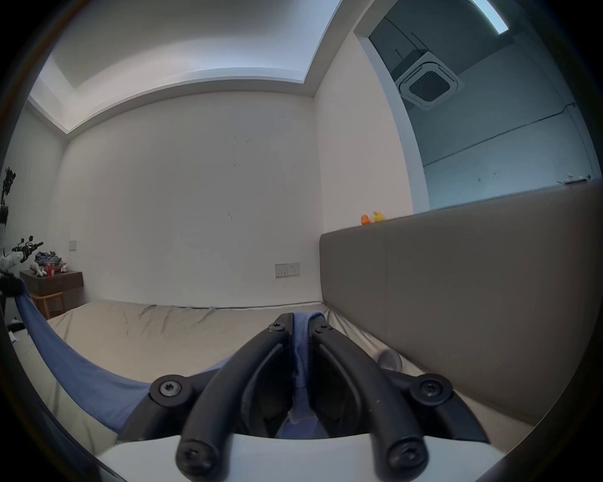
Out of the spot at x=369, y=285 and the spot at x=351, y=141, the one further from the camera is the spot at x=351, y=141.
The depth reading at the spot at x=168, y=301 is 1021 mm.
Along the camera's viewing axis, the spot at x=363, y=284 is 738 mm out.
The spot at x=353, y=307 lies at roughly 822 mm from the camera.
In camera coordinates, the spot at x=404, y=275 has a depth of 505 mm.
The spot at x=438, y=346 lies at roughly 343 mm from the camera.
